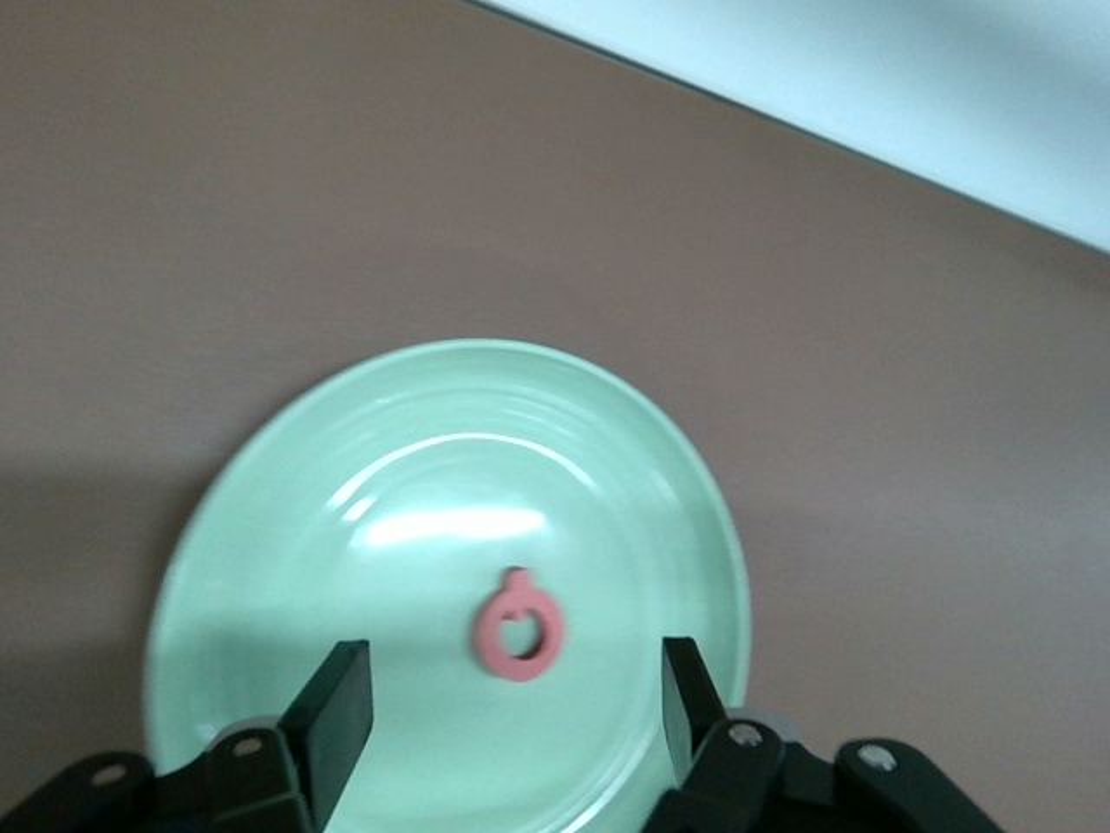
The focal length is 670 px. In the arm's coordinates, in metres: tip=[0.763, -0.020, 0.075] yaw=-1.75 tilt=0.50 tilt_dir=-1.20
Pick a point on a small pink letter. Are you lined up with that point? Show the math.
Small pink letter: pixel (515, 630)
Spot straight below the gripper: (442, 625)
Gap right in the picture ≈ 0.026 m
Gap up in the picture ≈ -0.003 m
Picture right, in the arm's axes = (cos(yaw), sin(yaw)) = (cos(-1.75), sin(-1.75)) = (-0.178, -0.984)
Picture up, in the arm's axes = (-sin(yaw), cos(yaw)) = (0.984, -0.178)
Move = gap right * picture right + gap up * picture up = 0.026 * (-0.178, -0.984) + (-0.003) * (0.984, -0.178) = (-0.008, -0.025) m
Target = tip + move = (0.763, -0.020) + (-0.008, -0.025) = (0.755, -0.045) m
Distance to move = sqrt((-0.008)^2 + (-0.025)^2) = 0.026 m
Lined up (within 0.02 m)? 0.026 >= 0.02, so no
